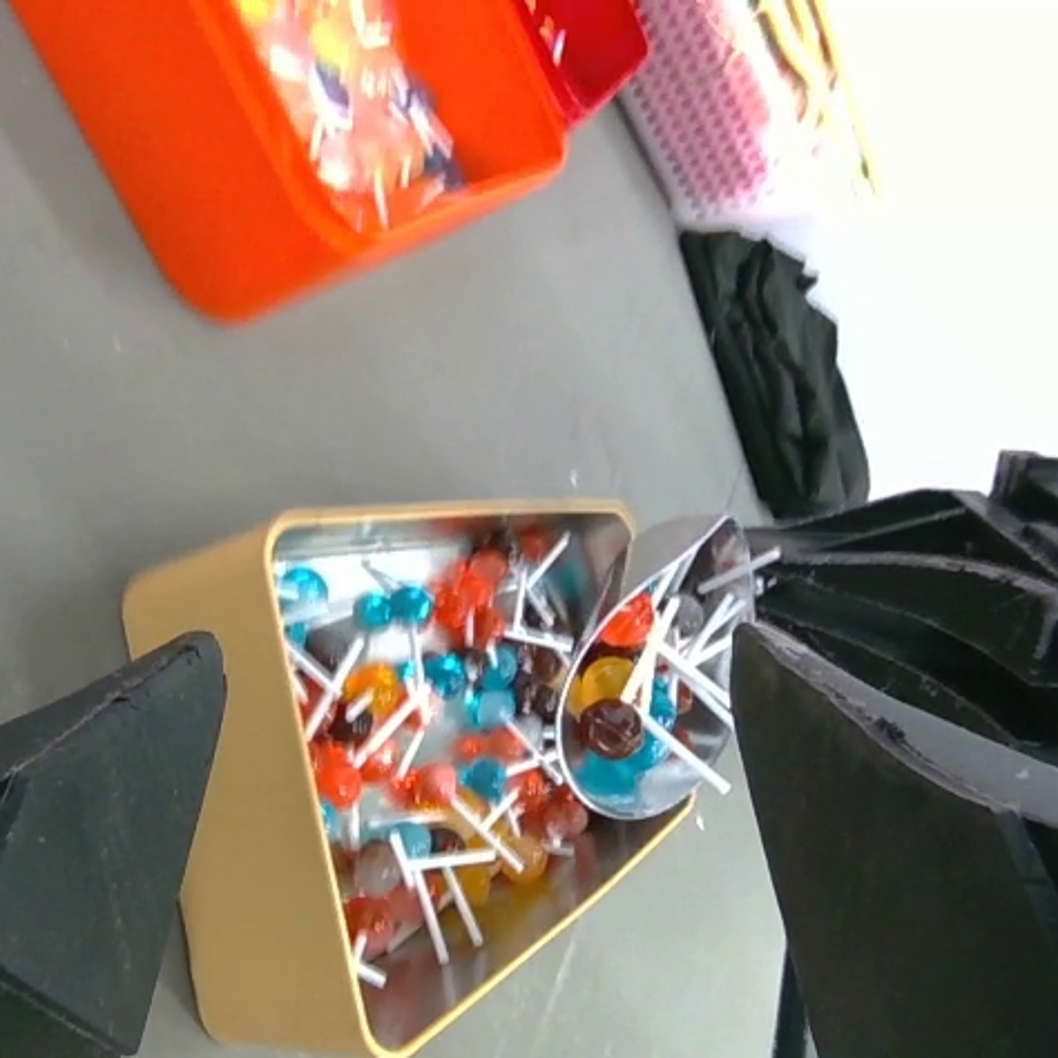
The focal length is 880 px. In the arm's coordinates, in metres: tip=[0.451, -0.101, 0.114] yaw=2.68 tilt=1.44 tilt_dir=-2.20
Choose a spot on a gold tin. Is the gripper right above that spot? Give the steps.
Gold tin: pixel (273, 980)
Going straight down, the gripper lands at: (290, 701)
Offset right in the image ~ 0.021 m
Offset up in the image ~ -0.050 m
Image right, in the arm's axes = (cos(yaw), sin(yaw)) = (cos(2.68), sin(2.68)) = (-0.895, 0.445)
Image up, in the arm's axes = (-sin(yaw), cos(yaw)) = (-0.445, -0.895)
Move = offset right * image right + offset up * image up = 0.021 * (-0.895, 0.445) + (-0.050) * (-0.445, -0.895) = (0.003, 0.054) m
Goal = tip + move = (0.451, -0.101) + (0.003, 0.054) = (0.454, -0.047) m
Distance to move = sqrt(0.003**2 + 0.054**2) = 0.054 m
Lined up (within 0.02 m)? 0.054 >= 0.02, so no
